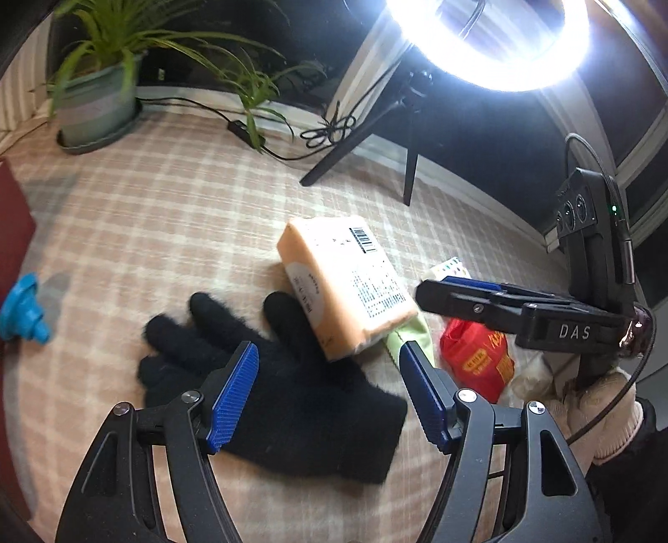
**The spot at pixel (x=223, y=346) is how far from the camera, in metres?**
~0.169 metres

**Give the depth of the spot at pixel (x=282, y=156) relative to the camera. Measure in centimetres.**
~32.2 centimetres

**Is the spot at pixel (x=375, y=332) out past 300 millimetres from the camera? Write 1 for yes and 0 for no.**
0

